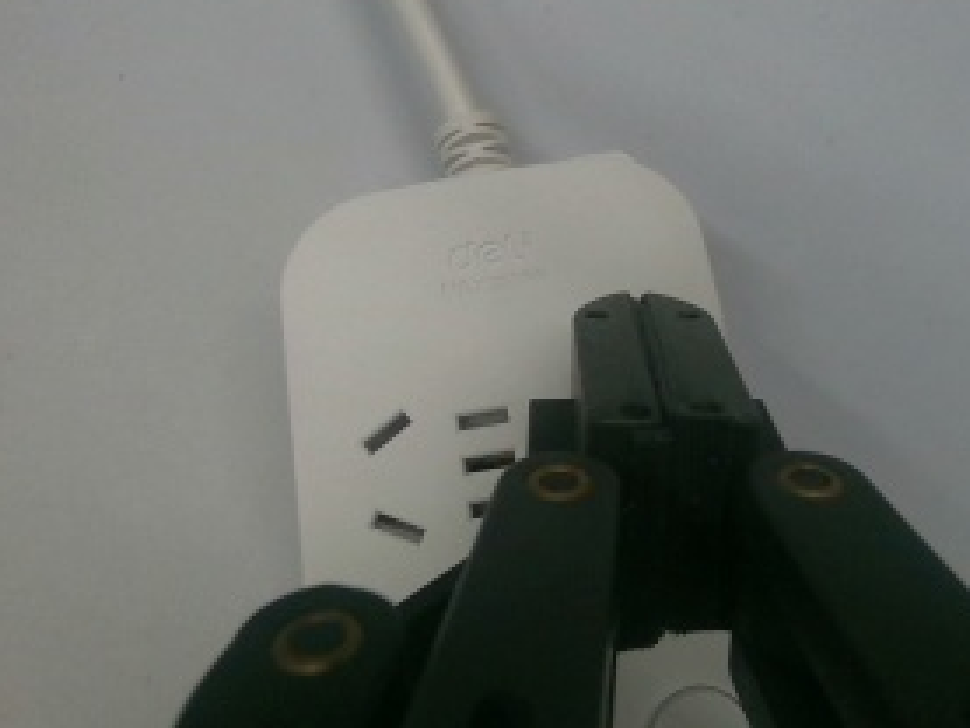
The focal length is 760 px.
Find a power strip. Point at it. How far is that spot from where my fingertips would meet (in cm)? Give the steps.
Where the fingertips would meet: at (612, 355), depth ≈ 11.2 cm
Power strip: at (442, 271), depth ≈ 11.7 cm
Forward = object depth - fingertip depth = 11.7 - 11.2 = 0.5 cm
Right of the fingertips ≈ -2.6 cm
Down from the fingertips ≈ -1.3 cm
Straight-line distance = √(forward² + right² + down²) = √(0.5² + (-2.6)² + (-1.3)²) = 2.9 cm
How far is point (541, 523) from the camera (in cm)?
6.5
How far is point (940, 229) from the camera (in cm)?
15.5
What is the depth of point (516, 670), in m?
0.05
